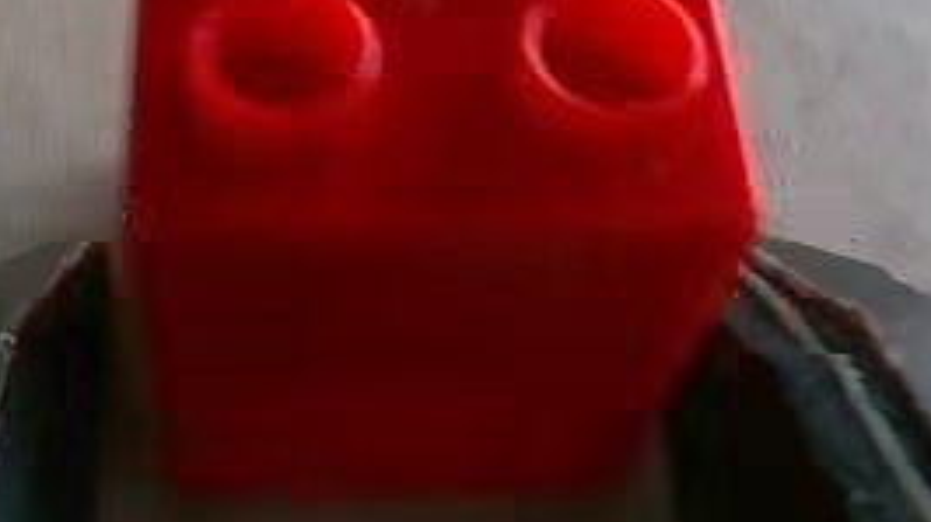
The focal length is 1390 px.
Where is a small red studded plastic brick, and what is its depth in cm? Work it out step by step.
Pixel: (428, 131)
Edge pixels: (131, 127), (736, 127)
Apparent span = 736 - 131 = 605 px
Real span: about 3.2 cm
Depth = focal length * real span / apparent span = 1390 * 3.2 / 605 = 7.4 cm
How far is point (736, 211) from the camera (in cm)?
7.0
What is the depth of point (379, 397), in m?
0.085
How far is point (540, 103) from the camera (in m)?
0.072
